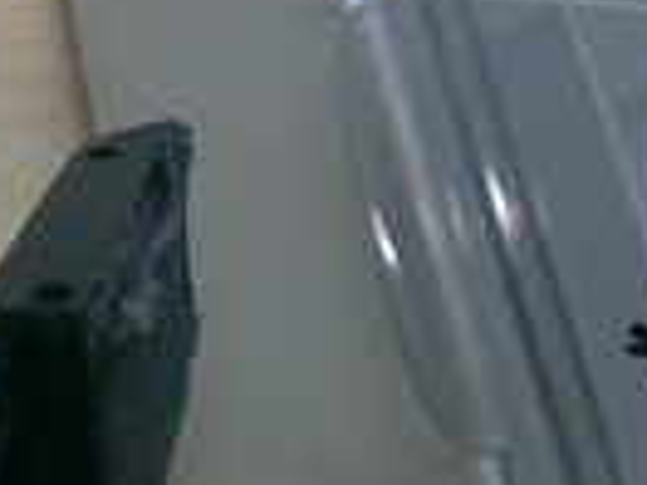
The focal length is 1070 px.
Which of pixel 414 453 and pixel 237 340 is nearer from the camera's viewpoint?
pixel 414 453

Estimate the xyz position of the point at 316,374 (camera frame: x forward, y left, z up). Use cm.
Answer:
(12.4, 0.1, -1.5)

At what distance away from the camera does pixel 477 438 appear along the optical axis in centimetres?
9.8

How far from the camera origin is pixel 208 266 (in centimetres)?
13.5

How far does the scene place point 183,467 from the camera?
153 mm

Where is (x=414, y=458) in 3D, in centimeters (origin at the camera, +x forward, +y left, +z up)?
(11.0, -0.9, -2.1)

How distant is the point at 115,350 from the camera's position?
75mm

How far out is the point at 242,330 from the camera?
137 millimetres

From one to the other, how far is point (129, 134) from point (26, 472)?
0.03 metres

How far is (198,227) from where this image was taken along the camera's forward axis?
0.440 ft

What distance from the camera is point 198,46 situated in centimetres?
14.0

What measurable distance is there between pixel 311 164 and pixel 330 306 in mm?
16

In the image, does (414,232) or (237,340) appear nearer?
(414,232)

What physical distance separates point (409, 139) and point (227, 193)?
1.61 inches

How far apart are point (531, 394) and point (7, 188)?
9.6 cm

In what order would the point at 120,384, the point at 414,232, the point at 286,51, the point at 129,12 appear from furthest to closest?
the point at 129,12 → the point at 286,51 → the point at 414,232 → the point at 120,384

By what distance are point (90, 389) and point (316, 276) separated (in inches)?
2.10

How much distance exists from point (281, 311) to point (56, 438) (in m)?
0.06

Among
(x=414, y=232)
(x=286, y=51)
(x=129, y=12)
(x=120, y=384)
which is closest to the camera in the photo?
(x=120, y=384)

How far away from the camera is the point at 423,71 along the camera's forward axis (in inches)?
4.10

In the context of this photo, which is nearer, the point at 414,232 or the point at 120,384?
the point at 120,384

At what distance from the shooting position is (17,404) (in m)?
0.07

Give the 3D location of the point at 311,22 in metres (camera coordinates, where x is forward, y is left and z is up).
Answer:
(0.119, 0.001, 0.025)
